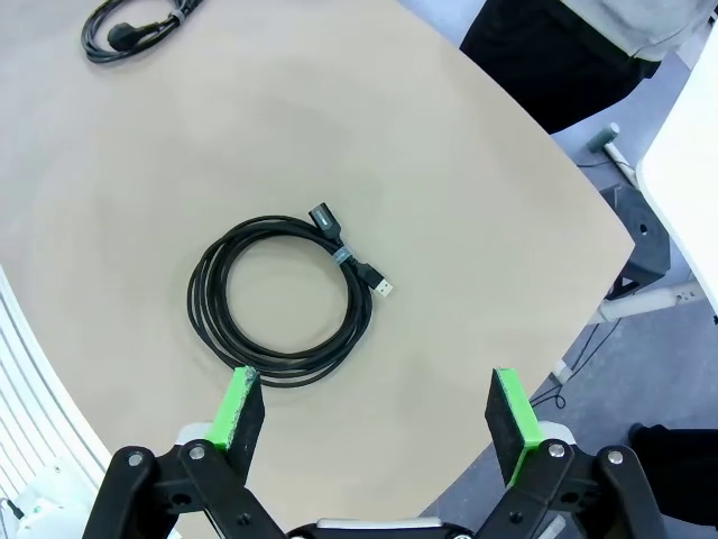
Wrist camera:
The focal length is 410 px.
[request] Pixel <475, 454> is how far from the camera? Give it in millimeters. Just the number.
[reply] 357
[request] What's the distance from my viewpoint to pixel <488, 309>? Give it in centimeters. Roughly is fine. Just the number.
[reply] 39
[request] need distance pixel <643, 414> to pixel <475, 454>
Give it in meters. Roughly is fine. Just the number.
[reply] 1.45
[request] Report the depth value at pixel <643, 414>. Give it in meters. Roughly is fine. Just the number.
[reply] 1.30
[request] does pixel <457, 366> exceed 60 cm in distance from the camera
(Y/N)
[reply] N
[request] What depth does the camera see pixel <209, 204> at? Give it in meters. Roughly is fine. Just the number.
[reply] 0.37
